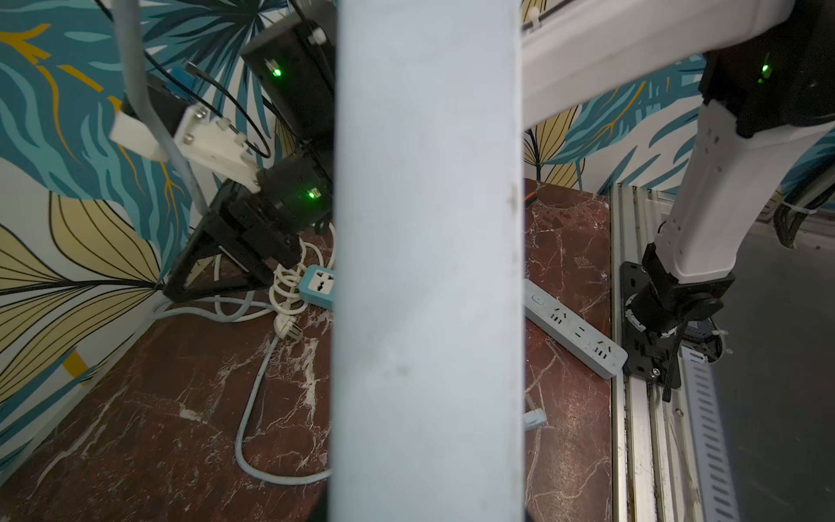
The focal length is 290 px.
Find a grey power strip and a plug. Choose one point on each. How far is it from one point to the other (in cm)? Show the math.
Grey power strip: at (563, 325), depth ≈ 44.6 cm
Plug: at (285, 321), depth ≈ 45.6 cm
Gap in the image plane ≈ 42.9 cm
Depth gap = 45.6 - 44.6 = 1.0 cm
Straight-line distance = sqrt(gap in the image plane^2 + depth gap^2) = sqrt(42.9^2 + 1.0^2) = 42.9 cm
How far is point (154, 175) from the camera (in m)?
0.471
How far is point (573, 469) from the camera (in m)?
0.366
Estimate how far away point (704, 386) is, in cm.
42.0
